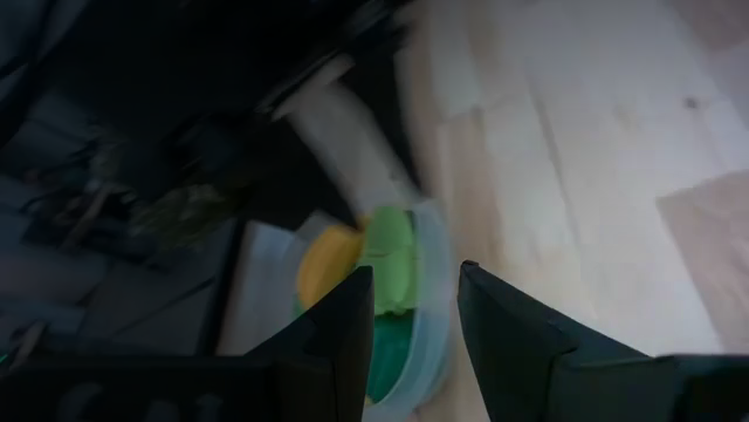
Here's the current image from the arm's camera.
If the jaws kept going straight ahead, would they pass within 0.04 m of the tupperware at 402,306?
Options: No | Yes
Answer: No
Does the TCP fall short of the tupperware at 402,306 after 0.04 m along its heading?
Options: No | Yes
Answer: Yes
